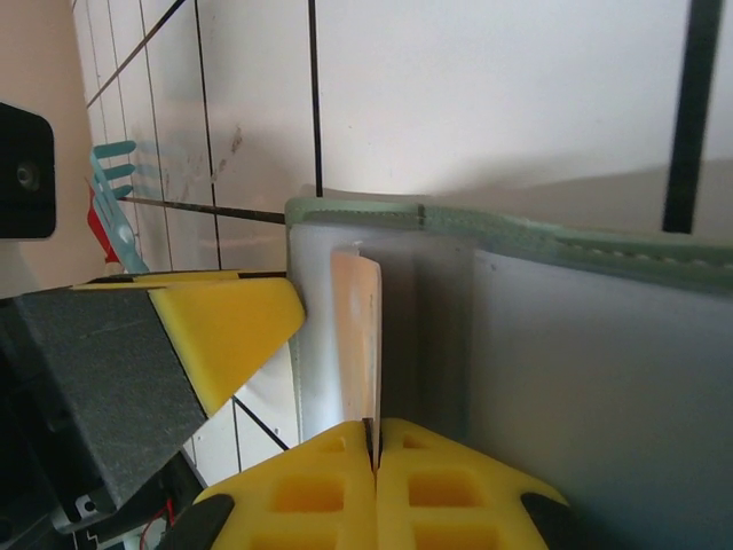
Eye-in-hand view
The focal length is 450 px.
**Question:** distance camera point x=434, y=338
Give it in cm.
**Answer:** I'd say 9.2 centimetres.

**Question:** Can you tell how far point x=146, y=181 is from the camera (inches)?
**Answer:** The depth is 13.1 inches.

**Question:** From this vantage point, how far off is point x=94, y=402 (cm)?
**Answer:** Estimated at 11.0 centimetres.

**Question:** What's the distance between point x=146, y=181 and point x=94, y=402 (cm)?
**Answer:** About 26.4 centimetres apart.

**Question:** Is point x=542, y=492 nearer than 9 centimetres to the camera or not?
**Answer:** Yes

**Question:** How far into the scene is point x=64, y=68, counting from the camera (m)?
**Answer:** Point x=64, y=68 sits about 0.544 metres away.

